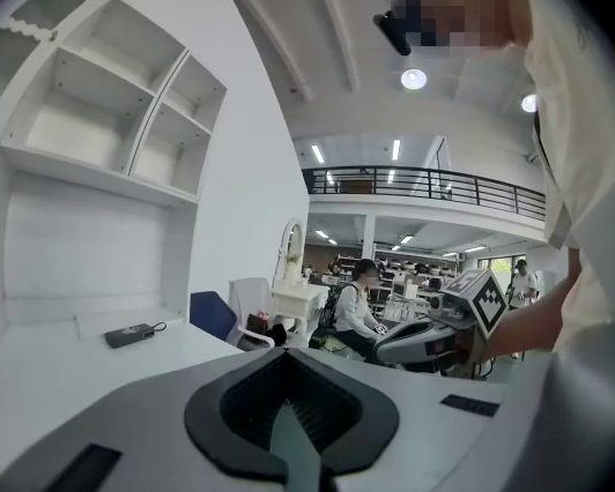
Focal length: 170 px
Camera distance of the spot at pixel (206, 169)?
The estimated depth of the spot at pixel (206, 169) from the camera is 0.65 meters.
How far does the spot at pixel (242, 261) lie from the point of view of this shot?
The range from the camera to the spot at pixel (242, 261) is 1.29 meters.
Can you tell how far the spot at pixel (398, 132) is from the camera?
From the lens, the spot at pixel (398, 132) is about 4.12 meters away.
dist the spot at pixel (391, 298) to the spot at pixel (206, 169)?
As the crow flies, the spot at pixel (391, 298) to the spot at pixel (206, 169) is 3.95 meters.
